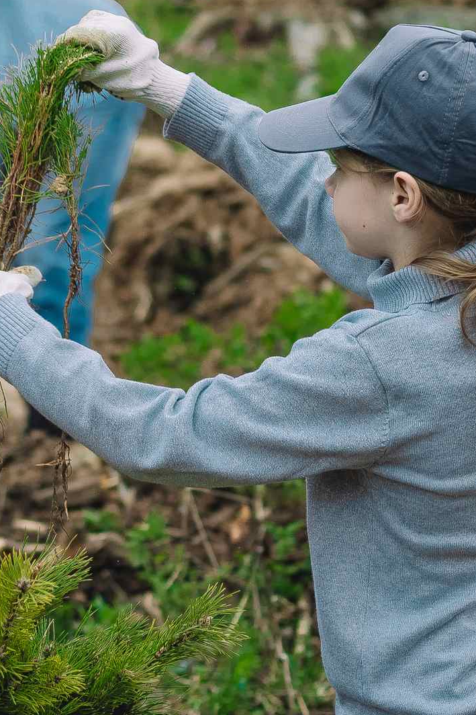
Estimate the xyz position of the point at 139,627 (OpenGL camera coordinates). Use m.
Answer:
(-0.15, -0.41, -1.87)

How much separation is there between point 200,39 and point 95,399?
528cm

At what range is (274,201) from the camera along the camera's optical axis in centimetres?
209

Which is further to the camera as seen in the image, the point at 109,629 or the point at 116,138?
the point at 116,138

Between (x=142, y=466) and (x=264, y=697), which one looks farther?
(x=264, y=697)

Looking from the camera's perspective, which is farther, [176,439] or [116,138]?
[116,138]

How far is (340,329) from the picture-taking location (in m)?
1.60

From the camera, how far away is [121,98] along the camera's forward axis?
205cm

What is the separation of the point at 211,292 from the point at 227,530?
134 centimetres

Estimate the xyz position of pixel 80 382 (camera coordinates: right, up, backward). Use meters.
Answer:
(-0.20, -0.03, -1.59)

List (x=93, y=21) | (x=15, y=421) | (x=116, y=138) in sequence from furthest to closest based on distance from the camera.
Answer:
(x=15, y=421) → (x=116, y=138) → (x=93, y=21)

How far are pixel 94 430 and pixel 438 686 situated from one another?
1.86 feet

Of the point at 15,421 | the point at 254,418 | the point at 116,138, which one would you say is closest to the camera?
the point at 254,418

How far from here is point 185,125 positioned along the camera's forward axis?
2.08 m

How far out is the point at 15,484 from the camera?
3.57 m

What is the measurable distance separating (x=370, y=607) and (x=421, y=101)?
683mm

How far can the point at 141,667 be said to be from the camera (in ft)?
5.69

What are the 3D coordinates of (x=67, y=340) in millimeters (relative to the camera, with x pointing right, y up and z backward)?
(-227, 23, -1637)

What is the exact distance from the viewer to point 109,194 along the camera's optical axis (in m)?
3.35

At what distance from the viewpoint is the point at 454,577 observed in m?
1.66

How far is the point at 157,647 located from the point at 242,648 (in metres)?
1.07

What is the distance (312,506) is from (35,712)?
0.46 metres

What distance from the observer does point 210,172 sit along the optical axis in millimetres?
4757
